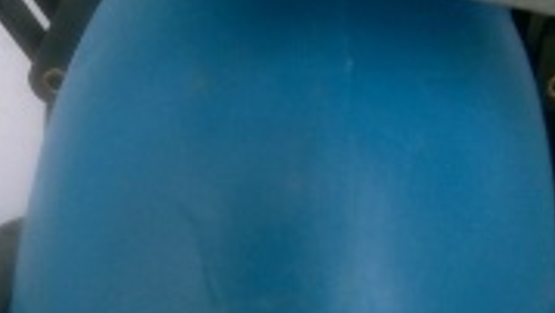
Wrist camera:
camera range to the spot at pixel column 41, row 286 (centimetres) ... 7
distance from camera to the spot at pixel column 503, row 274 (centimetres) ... 7
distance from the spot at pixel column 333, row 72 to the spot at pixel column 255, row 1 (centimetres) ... 1
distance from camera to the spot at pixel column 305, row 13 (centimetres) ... 7
